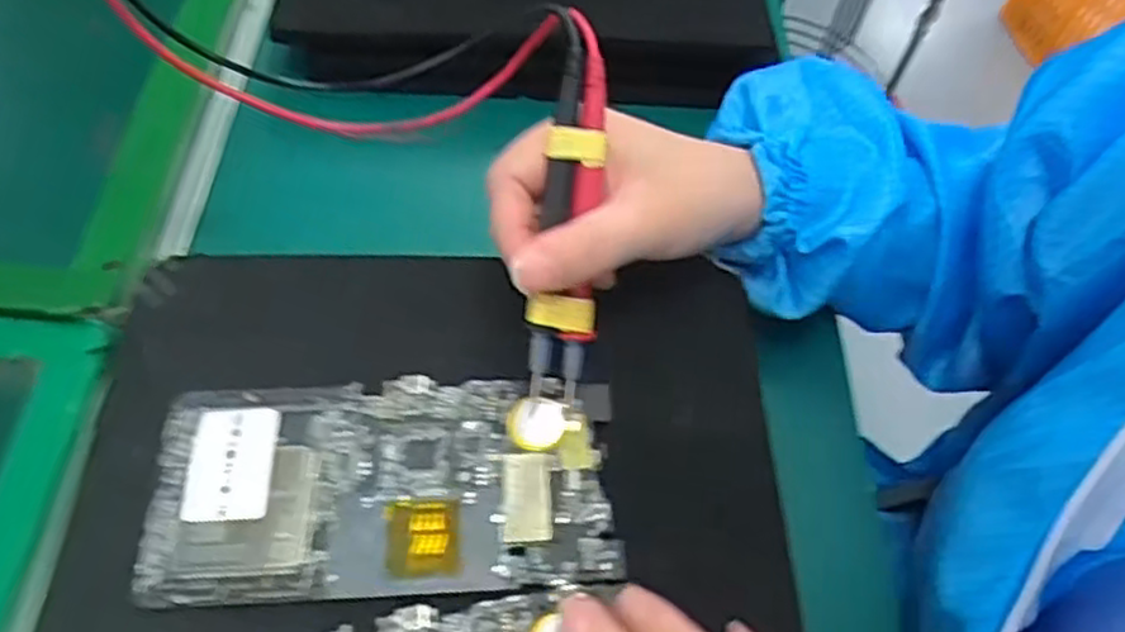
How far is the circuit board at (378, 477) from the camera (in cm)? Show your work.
Endpoints: (141, 528), (612, 505)
Physical span ≈ 16.4 cm
Span in pixels = √((612 − 141)² + (528 − 505)²) = 472 px
Focal length ≈ 860 px
Distance = focal length × physical span / span in pixels = 860 × 16.4 / 472 = 29.9 cm
